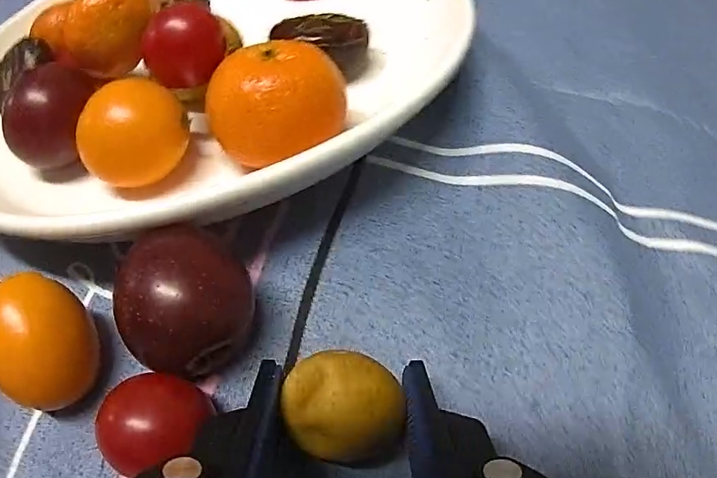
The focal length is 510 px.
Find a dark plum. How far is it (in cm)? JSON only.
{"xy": [182, 301], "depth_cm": 11.4}
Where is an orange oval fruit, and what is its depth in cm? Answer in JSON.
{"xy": [39, 341], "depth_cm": 10.9}
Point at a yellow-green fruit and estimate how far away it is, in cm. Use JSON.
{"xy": [344, 407], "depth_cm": 10.7}
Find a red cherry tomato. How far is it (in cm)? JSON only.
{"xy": [152, 424], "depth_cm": 10.4}
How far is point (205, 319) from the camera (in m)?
0.116
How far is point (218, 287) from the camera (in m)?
0.119
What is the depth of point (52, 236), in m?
0.123
